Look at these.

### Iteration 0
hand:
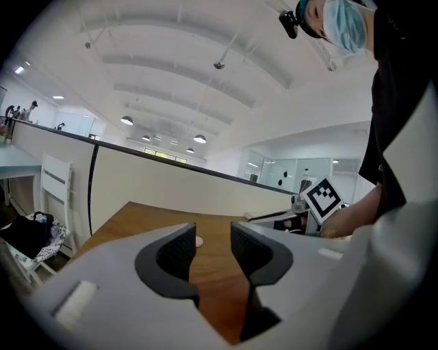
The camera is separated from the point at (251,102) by 10.2 ft.

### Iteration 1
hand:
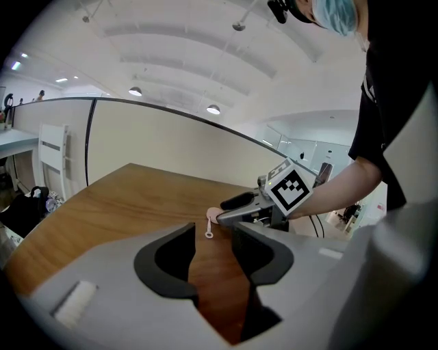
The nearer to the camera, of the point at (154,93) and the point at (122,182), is the point at (122,182).
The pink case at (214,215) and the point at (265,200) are 0.4 ft apart.
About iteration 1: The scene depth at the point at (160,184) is 1.0 ft.

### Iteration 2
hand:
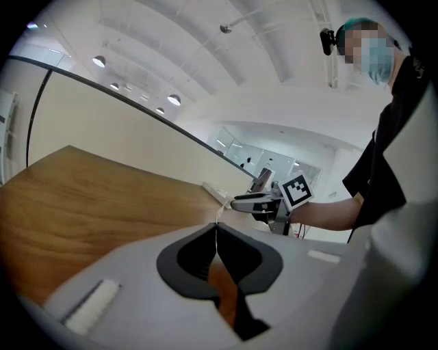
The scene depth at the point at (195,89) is 12.1 ft.
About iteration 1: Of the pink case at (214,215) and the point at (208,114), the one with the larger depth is the point at (208,114).
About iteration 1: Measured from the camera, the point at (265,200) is 0.6 ft away.
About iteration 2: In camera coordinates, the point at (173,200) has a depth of 1.2 ft.
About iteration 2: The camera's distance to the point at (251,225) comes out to 1.5 ft.
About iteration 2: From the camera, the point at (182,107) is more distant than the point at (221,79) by 6.2 ft.
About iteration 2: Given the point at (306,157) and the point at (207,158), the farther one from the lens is the point at (306,157).
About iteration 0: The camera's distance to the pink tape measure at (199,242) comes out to 1.1 ft.
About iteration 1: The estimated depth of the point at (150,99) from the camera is 13.6 ft.
